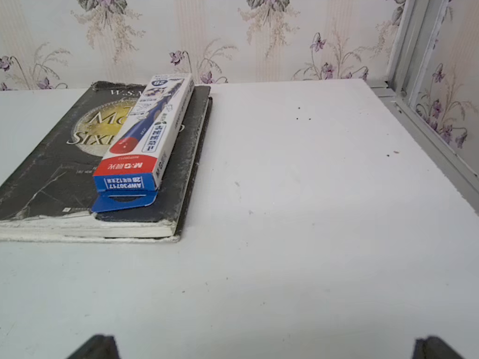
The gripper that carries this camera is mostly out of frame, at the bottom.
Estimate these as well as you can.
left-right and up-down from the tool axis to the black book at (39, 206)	left: 0.17 m and down: 0.04 m
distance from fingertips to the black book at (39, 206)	0.22 m
